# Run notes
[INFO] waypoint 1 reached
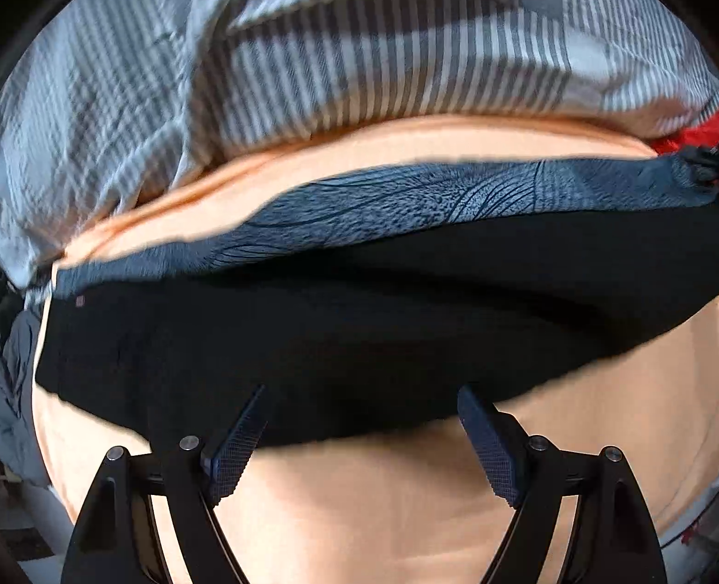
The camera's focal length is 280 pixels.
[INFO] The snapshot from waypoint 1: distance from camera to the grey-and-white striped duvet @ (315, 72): 0.186 m
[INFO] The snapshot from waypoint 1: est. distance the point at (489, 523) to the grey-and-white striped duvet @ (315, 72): 0.405 m
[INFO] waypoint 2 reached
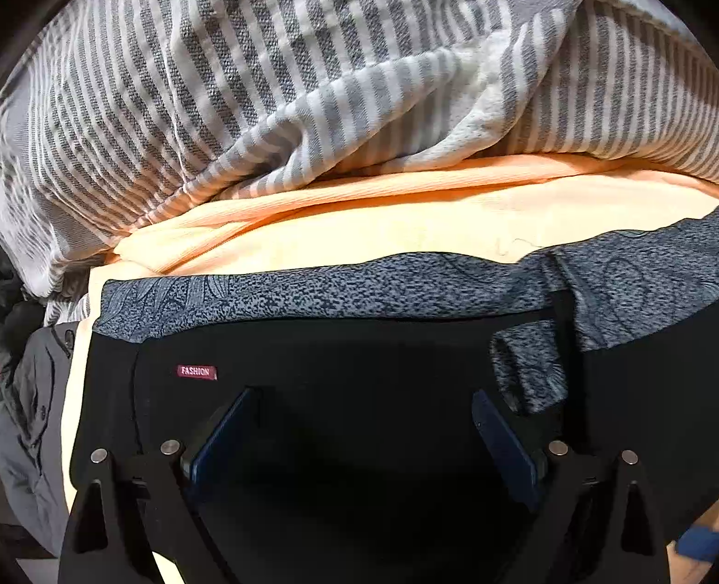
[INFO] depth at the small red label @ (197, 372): 0.116 m
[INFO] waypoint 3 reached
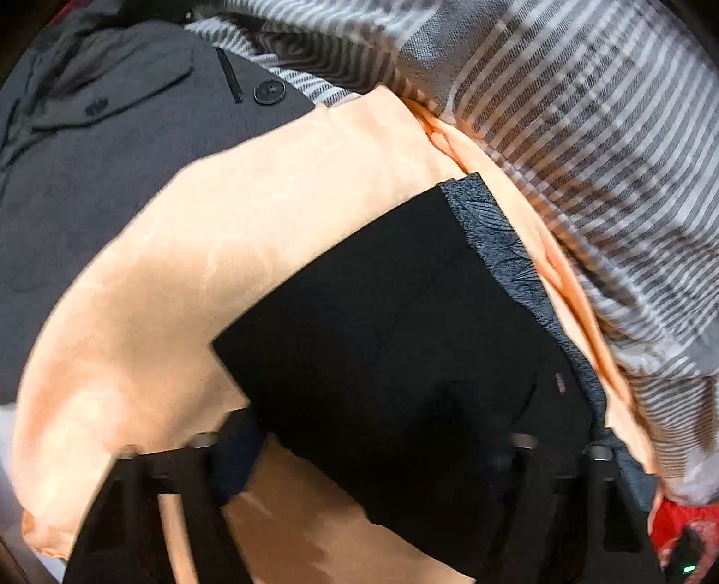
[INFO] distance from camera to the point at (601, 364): 0.223 m
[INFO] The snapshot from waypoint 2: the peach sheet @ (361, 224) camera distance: 0.180 m
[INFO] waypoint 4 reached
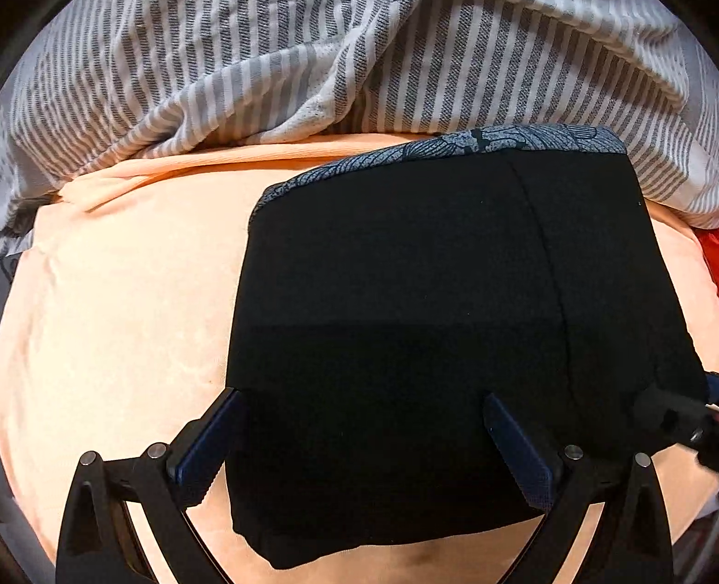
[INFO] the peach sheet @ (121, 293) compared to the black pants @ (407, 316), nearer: The black pants
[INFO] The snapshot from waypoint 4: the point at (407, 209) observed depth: 0.114 m
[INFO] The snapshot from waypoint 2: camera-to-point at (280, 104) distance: 0.126 m
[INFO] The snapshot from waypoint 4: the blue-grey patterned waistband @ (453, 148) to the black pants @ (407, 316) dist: 0.080 m
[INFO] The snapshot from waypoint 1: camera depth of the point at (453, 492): 0.168 m
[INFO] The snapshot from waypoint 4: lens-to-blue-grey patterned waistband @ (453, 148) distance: 0.114 m
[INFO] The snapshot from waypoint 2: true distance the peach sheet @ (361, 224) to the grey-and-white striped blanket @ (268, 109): 0.094 m
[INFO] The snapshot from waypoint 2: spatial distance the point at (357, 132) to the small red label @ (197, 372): 0.144 m
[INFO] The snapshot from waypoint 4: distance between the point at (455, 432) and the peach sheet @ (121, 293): 0.233 m
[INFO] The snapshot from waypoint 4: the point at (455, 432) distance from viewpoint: 0.088 m
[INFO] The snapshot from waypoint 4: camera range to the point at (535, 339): 0.091 m
